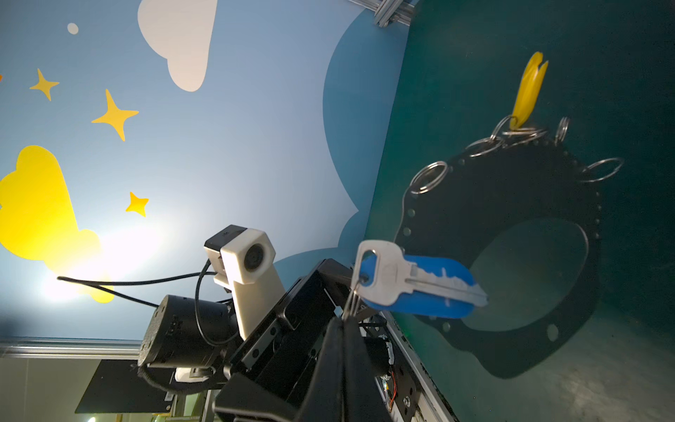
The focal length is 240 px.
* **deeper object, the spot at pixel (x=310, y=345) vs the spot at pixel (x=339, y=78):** The spot at pixel (x=339, y=78)
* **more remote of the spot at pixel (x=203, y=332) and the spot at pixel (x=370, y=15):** The spot at pixel (x=370, y=15)
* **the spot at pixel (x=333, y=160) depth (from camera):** 28 inches
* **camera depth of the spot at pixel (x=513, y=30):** 13 inches
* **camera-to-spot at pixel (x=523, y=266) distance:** 10 inches
